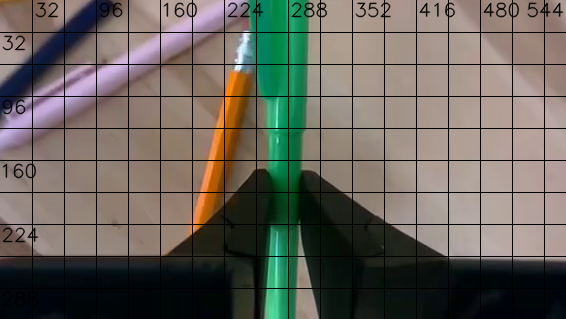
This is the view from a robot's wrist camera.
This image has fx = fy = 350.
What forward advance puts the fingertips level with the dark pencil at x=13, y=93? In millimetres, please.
33
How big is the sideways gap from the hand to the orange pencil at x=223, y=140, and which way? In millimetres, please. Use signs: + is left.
23
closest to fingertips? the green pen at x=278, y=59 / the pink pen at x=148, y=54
green pen
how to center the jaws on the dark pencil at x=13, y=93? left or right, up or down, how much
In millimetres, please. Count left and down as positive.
[104, -22]
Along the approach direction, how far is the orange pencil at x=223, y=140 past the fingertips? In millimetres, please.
25
